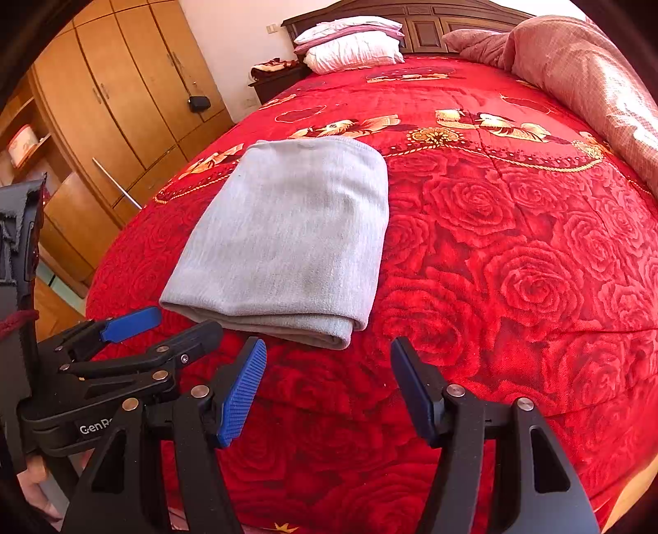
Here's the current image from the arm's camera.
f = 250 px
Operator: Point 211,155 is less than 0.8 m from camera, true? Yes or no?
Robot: Yes.
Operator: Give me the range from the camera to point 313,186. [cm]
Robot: 19.7
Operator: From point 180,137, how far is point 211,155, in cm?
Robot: 168.6
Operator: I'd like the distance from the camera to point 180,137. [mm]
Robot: 1605
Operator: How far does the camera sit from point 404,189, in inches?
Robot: 8.8
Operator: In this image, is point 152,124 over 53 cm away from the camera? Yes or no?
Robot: Yes.
